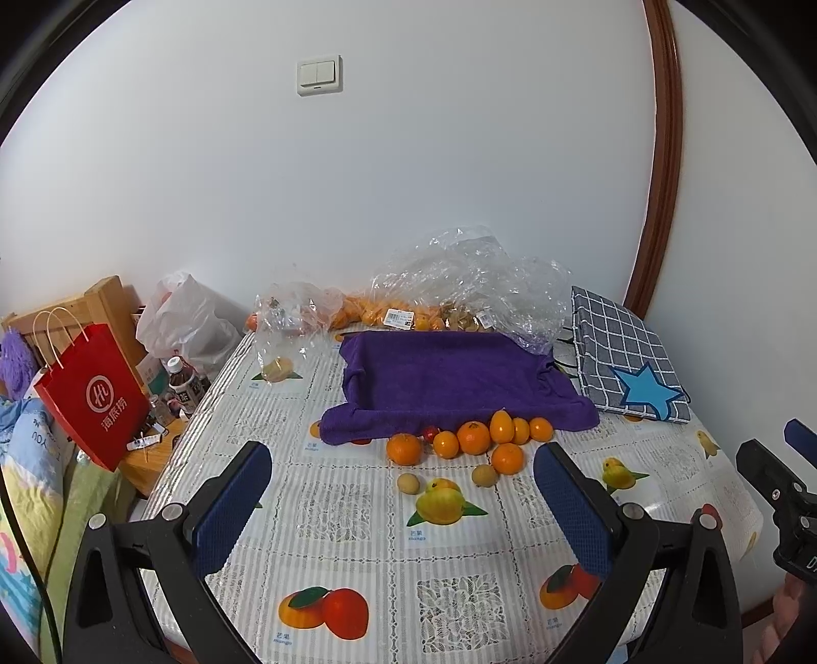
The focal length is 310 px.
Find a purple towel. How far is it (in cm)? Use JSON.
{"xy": [404, 381], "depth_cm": 49.2}
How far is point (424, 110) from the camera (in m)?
0.480
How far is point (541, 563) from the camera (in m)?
0.246
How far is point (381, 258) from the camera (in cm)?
66.5
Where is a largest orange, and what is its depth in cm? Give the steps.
Position in the image: (475, 436)
Opposite edges: (459, 441), (490, 434)
Apparent size = sqrt((490 - 459)**2 + (441 - 434)**2) = 32 px
Actual size ~ 3.9 cm
Distance from the camera = focal length * actual size / apparent size = 310 * 3.9 / 32 = 37.8 cm
